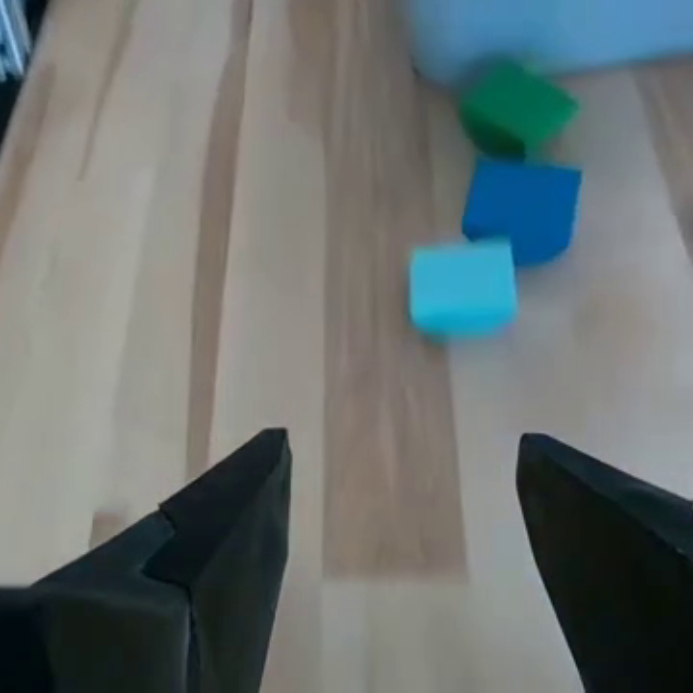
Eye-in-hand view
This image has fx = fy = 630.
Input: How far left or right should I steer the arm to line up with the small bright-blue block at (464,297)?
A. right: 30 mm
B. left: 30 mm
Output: A. right: 30 mm
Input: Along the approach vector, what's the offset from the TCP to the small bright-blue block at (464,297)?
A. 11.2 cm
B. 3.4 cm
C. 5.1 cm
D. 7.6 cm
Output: A. 11.2 cm
